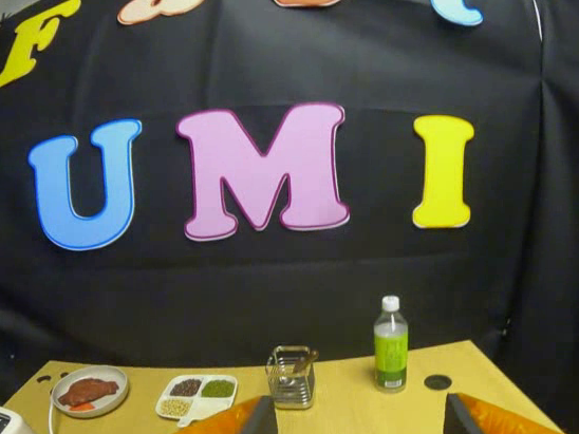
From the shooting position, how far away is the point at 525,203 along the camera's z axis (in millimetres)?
792

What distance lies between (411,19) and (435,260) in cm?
73.1

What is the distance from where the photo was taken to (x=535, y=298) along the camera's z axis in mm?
792

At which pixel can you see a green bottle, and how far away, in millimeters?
(391, 346), 530 millimeters

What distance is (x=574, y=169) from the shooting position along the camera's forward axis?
0.73 metres

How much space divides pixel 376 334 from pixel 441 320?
364 millimetres

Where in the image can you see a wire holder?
(291, 378)

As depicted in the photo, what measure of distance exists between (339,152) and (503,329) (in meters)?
0.76

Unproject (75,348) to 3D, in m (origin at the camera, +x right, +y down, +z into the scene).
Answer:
(-0.645, 0.388, 0.791)

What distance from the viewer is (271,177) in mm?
749

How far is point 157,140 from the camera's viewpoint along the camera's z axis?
0.73 metres

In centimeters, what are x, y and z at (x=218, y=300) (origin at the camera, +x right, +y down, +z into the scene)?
(-17.2, 21.6, 77.9)

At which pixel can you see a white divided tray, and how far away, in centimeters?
(197, 393), 59.9 centimeters

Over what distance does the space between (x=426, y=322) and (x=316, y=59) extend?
2.614 ft

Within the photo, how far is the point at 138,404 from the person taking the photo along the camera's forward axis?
1.946 ft

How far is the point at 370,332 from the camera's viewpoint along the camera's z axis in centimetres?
79.7

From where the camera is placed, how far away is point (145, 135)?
732mm

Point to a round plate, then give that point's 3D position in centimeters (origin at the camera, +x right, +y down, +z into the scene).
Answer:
(90, 392), at (-48.9, 41.9, 59.9)
